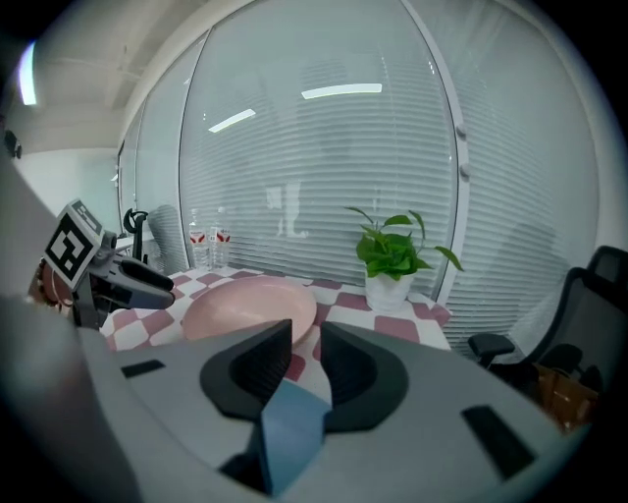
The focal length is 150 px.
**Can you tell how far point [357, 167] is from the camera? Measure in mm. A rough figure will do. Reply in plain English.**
The depth is 344 millimeters.

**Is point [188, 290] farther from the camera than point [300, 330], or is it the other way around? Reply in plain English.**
Point [188, 290] is the more distant one.

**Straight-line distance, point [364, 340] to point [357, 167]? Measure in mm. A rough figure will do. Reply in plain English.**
Roughly 393 millimeters in a straight line.

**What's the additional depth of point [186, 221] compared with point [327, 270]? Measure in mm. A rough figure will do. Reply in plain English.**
Close to 169 millimeters.

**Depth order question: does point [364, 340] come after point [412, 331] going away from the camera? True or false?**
False

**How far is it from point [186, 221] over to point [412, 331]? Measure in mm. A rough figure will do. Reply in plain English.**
I'd say 939 millimeters.

